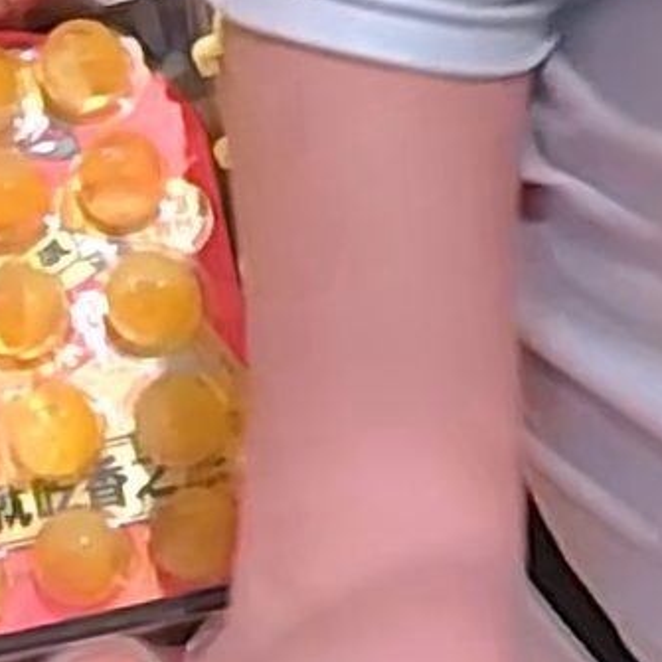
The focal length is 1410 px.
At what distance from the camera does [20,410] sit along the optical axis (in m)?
0.633

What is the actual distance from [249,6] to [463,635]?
14.5 centimetres

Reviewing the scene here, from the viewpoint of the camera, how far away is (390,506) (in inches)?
11.78

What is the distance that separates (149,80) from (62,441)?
189mm

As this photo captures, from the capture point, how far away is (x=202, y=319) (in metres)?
0.656

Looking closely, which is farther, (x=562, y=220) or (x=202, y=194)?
(x=202, y=194)

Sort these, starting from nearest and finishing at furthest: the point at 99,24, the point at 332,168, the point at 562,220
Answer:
the point at 332,168
the point at 562,220
the point at 99,24

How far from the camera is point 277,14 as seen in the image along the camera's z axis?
1.015 ft

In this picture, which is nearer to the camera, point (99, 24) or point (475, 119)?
point (475, 119)

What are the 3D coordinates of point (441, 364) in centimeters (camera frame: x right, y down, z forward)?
(2.3, 0.7, 30.2)

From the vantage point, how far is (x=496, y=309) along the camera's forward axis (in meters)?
0.309

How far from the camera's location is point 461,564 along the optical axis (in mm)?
301

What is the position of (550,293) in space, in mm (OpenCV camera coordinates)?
(51, -9, 330)

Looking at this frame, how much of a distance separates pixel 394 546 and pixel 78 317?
15.14 inches

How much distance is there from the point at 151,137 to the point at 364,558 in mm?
411

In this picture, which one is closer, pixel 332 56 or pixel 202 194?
pixel 332 56

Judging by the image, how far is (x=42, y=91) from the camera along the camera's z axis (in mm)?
663

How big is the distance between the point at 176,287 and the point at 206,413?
0.197ft

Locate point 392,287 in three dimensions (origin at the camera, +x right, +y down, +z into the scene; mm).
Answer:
(13, -9, 299)

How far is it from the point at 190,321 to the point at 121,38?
0.146 m

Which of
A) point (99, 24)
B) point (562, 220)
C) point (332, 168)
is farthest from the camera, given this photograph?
point (99, 24)

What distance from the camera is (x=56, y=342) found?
651 millimetres

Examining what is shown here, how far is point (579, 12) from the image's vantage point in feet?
1.092
